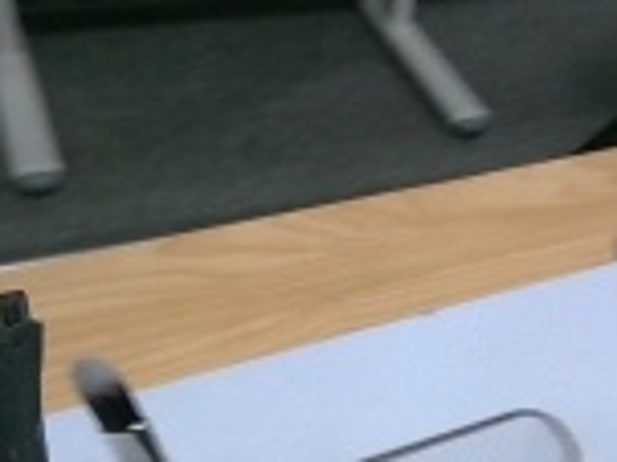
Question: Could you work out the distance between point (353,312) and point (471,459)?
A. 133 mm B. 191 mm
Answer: B. 191 mm

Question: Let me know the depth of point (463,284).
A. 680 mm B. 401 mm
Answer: B. 401 mm

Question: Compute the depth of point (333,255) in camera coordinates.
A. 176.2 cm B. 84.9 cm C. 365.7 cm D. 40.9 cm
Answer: D. 40.9 cm

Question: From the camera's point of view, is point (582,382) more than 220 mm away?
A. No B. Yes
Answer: B. Yes

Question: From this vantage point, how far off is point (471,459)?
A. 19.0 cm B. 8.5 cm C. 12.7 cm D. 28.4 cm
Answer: A. 19.0 cm

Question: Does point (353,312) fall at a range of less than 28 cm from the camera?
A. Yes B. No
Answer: B. No

